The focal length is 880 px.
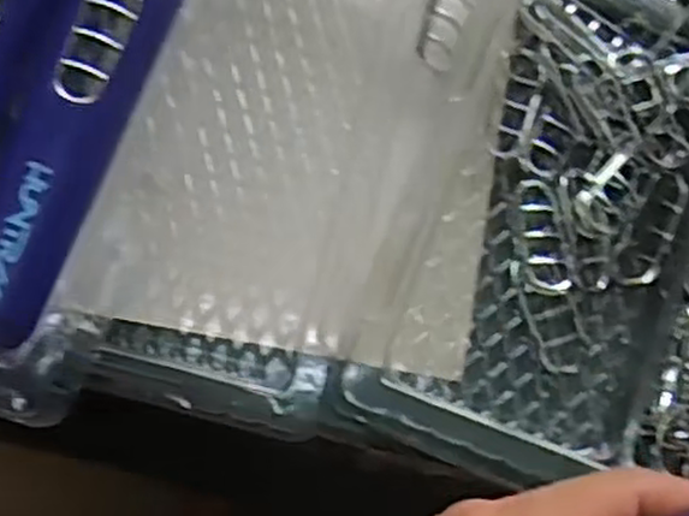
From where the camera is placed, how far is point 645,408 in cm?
36.1

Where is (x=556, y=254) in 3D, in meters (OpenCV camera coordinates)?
(0.092, -0.001, 0.383)

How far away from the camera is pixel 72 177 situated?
298 millimetres

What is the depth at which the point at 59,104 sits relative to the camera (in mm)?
302

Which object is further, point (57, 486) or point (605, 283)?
point (57, 486)

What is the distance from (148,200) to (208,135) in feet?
0.133

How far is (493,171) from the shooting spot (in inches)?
15.41

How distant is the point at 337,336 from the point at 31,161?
0.143 meters

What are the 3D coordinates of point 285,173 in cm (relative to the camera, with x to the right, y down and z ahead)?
(-2.6, -3.7, 39.1)

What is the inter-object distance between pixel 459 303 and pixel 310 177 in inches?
3.39

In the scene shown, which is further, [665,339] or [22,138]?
[665,339]

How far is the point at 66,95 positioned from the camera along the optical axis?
30.3cm

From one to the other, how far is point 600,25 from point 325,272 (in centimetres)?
16.5

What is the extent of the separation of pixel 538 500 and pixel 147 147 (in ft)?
0.758

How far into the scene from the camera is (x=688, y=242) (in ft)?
1.240

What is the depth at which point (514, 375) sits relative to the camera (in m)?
0.372

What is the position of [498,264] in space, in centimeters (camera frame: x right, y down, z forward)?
(6.7, 0.3, 38.6)

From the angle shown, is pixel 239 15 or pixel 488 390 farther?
pixel 239 15

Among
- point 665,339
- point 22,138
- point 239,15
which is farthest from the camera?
point 239,15

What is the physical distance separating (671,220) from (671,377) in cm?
7.0

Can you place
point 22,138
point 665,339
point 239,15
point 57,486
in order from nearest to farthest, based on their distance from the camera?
1. point 22,138
2. point 665,339
3. point 239,15
4. point 57,486

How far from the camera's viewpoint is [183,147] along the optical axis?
389 millimetres

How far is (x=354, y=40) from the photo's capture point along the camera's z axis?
0.405 m
